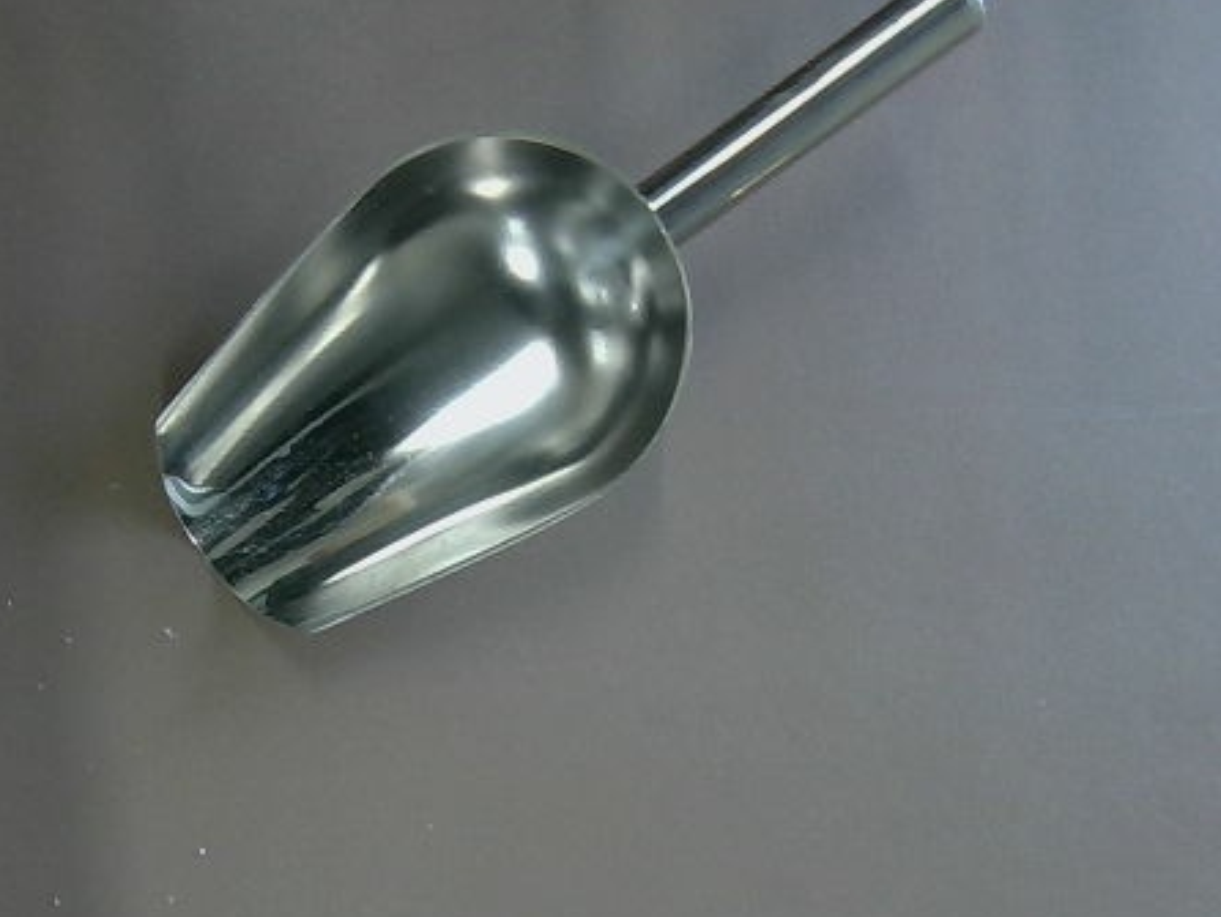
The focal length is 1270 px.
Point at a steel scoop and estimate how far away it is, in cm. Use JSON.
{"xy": [428, 376], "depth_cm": 33.5}
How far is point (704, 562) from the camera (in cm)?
37.0
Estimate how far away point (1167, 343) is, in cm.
37.8
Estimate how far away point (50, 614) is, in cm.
35.4
